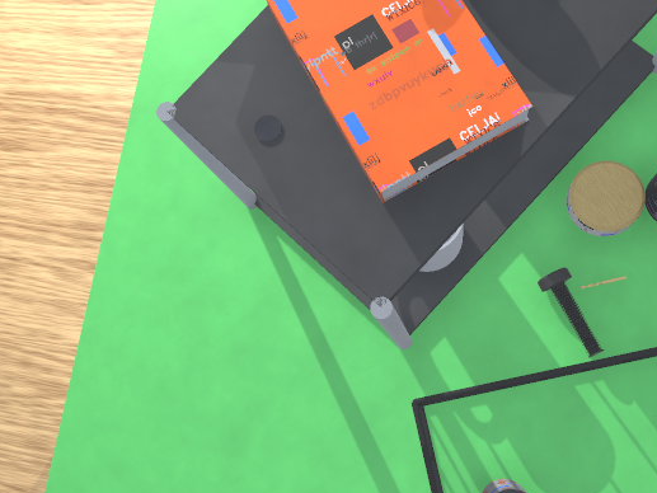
1. Quick one: depth of the book at x=398, y=64?
It's about 64.1 centimetres away.
2. How far is it from the book at x=398, y=64 over to pixel x=608, y=419?
approx 49.3 centimetres
3. How far does pixel x=277, y=155 lie from the point of view of this shot?
Roughly 67.3 centimetres from the viewpoint.
4. Between pixel x=247, y=202 and pixel x=393, y=94, what's the distance?
Roughly 37.1 centimetres.
5. For this image, determine the depth of pixel x=653, y=80.
Its depth is about 94.9 centimetres.
6. I need the depth offset of pixel x=234, y=19 relative to pixel x=393, y=94, please.
It's 42.0 centimetres deeper.
